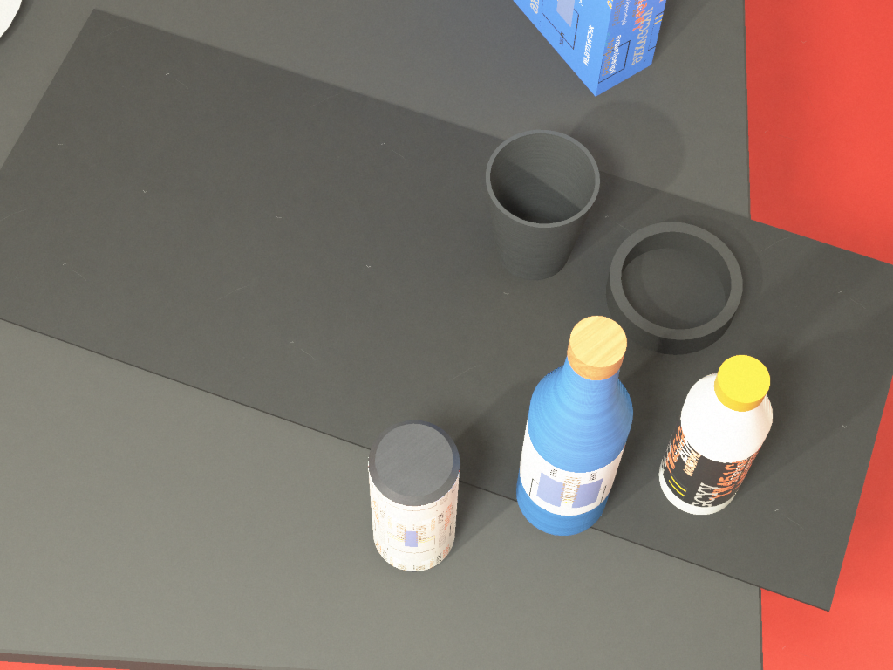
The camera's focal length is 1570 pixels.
Say the depth of the can at pixel x=413, y=494. Give it in inches. Roughly is fine. Number only.
35
distance from the can at pixel x=413, y=494 to the bottle at pixel x=576, y=432, in inches? Roughly is fine. Number only.
4
I need to know: is pixel x=714, y=434 over 30 inches from the camera? Return a boolean.
True
Which is further into the scene, pixel x=414, y=92 or pixel x=412, y=517?
pixel x=414, y=92
How far back from the lens is the bottle at pixel x=576, y=432, in inches? Roughly is fine. Number only.
35
